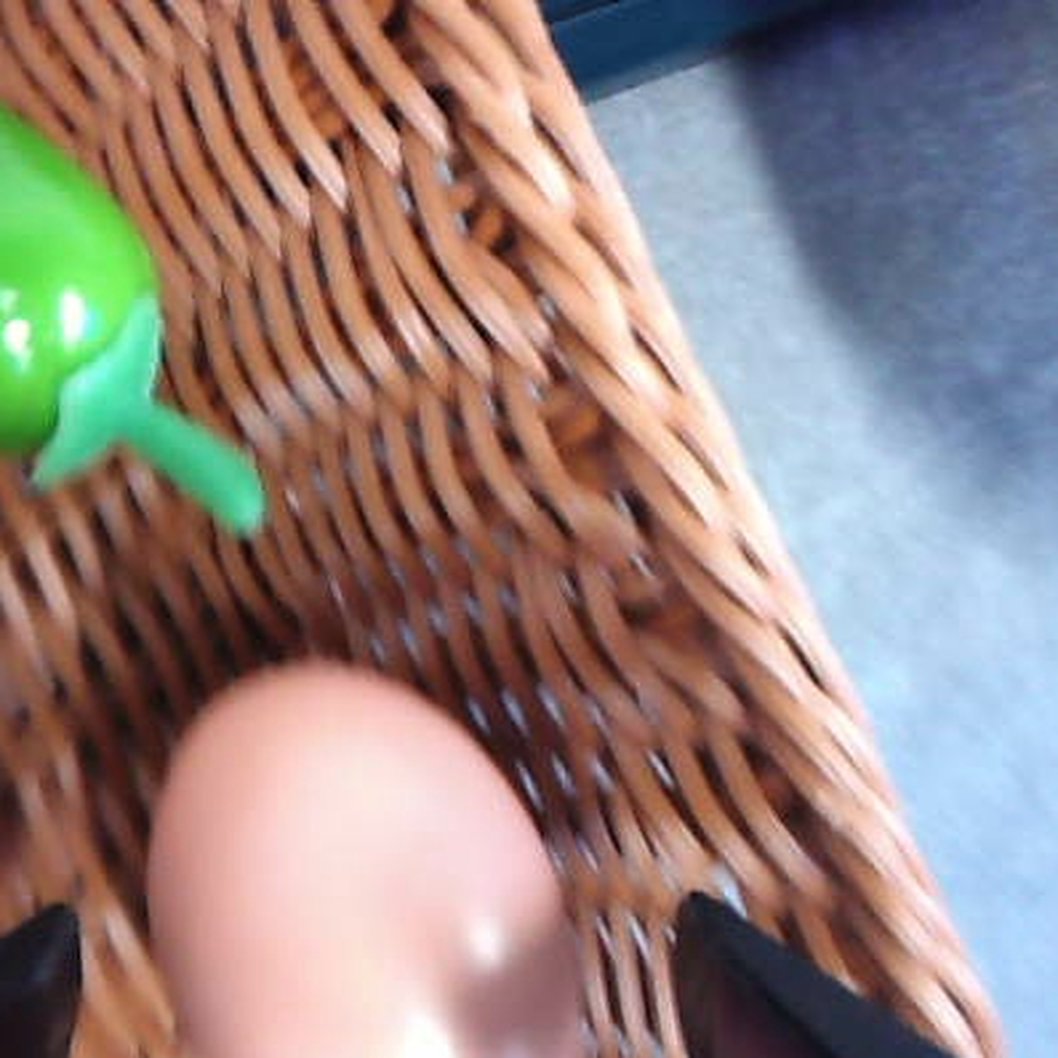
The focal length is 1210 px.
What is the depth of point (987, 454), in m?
0.222
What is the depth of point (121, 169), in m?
0.139
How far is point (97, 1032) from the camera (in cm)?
14.7
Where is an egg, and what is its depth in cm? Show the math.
Position in the image: (366, 947)
Opposite edges: (177, 1012), (558, 890)
Size in pixels = sqrt((558 - 177)^2 + (1012 - 890)^2) = 400 px
True size ≈ 4.2 cm
Depth = focal length * true size / size in pixels = 1210 * 4.2 / 400 = 12.7 cm
